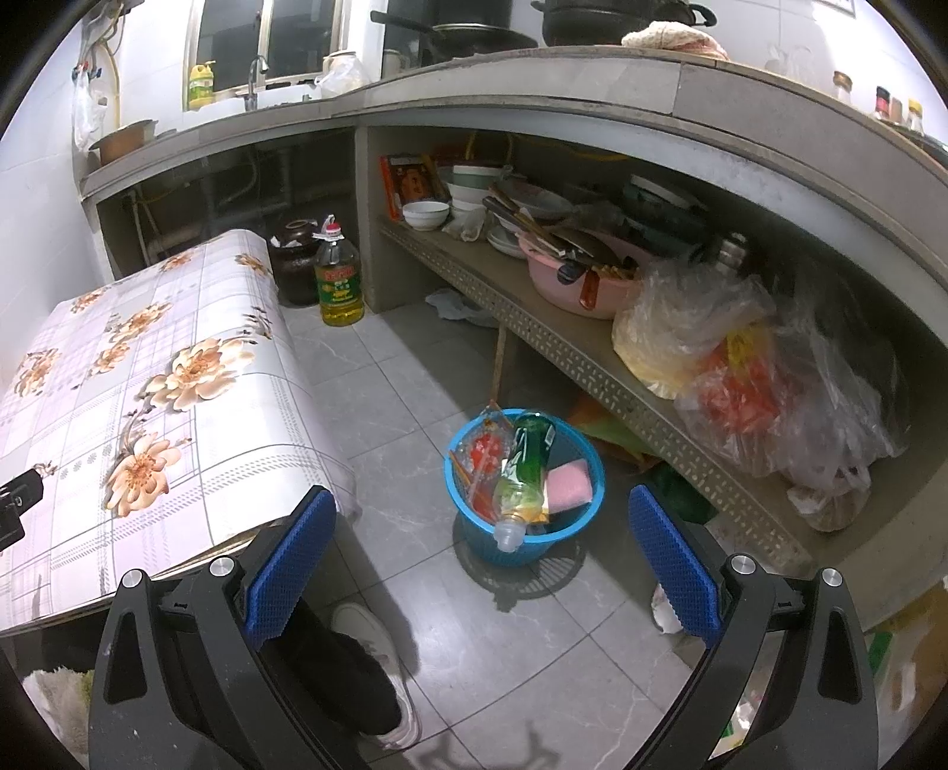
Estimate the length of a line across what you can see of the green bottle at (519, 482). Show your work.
Physical span ≈ 6.0 cm
Edge pixels: (499, 480), (544, 485)
Span in the image = √((544 - 499)² + (485 - 480)²) = 45 px
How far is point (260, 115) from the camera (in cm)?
72.2
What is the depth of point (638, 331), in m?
0.440
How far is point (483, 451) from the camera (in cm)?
56.6
